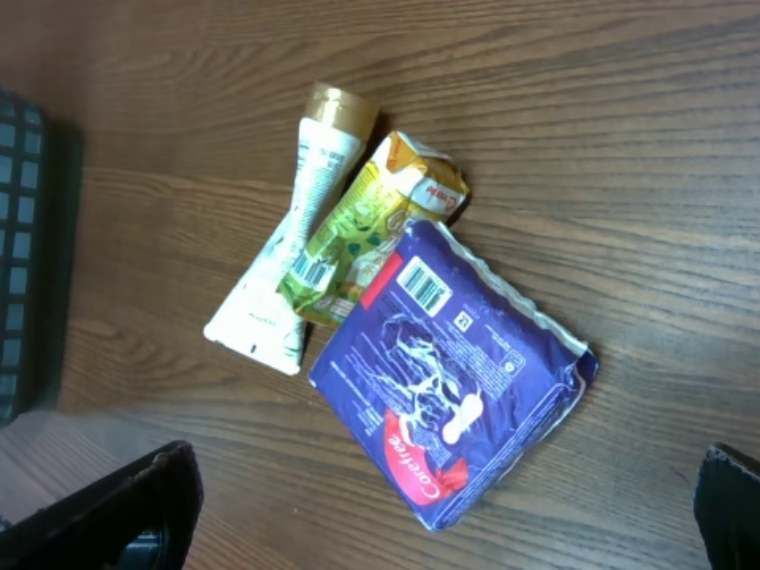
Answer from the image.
[INFO] fingertips → the green packet at (409, 187): 22.4 cm.
[INFO] the white tube at (257, 326) side relative to gripper (left/right): Left.
[INFO] forward TCP travel left to the white tube at (257, 326): 24.7 cm.
